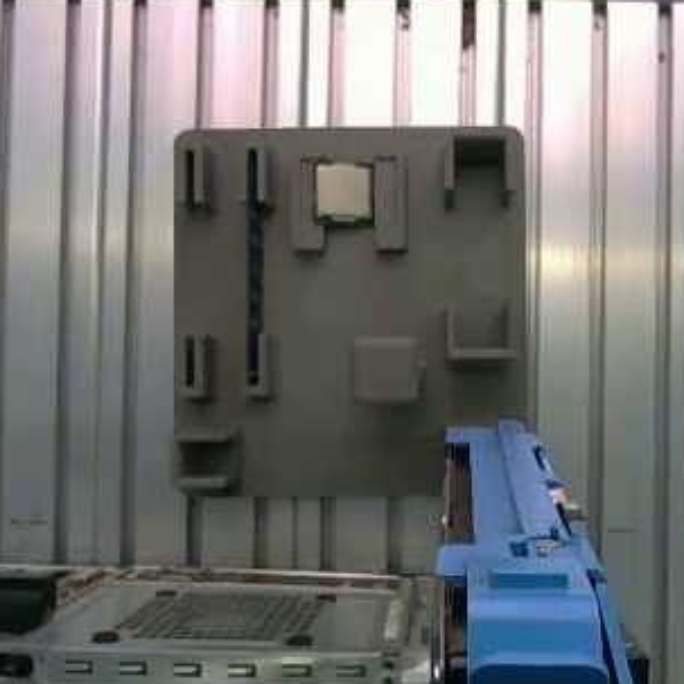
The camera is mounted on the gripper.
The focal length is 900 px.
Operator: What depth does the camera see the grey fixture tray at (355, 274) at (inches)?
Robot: 20.8 inches
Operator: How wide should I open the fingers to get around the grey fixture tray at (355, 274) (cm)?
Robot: 20.5 centimeters
